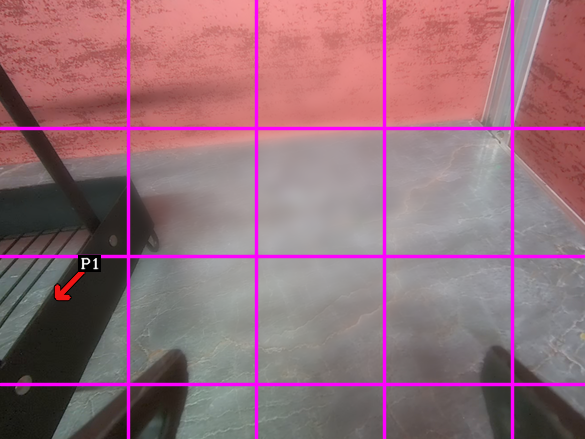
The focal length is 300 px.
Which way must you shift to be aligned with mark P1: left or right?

left

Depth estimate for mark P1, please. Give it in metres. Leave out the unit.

0.175

